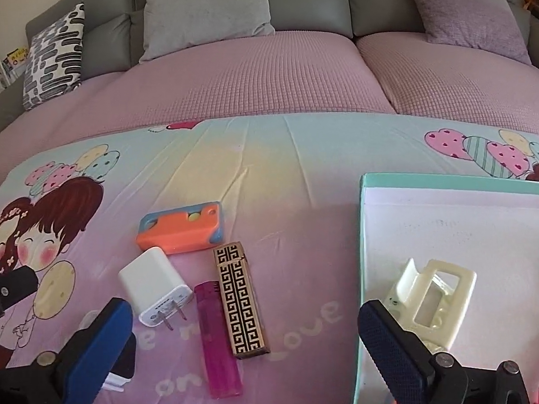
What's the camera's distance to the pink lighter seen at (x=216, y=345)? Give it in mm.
158 mm

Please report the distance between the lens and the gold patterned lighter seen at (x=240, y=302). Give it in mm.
167 mm

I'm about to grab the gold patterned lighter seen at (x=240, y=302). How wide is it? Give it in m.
0.020 m

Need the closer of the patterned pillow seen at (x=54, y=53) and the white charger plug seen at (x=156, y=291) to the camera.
The white charger plug

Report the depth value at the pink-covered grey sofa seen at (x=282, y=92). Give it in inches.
15.0 in

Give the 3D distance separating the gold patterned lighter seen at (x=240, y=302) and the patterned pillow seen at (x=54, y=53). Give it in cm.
114.8 cm

